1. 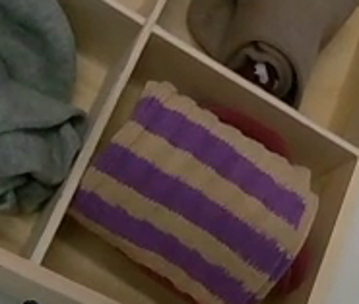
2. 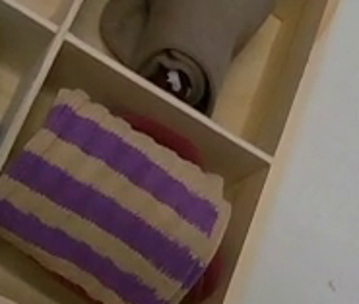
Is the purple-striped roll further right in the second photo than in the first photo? no
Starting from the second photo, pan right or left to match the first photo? left
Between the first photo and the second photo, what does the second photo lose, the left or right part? left
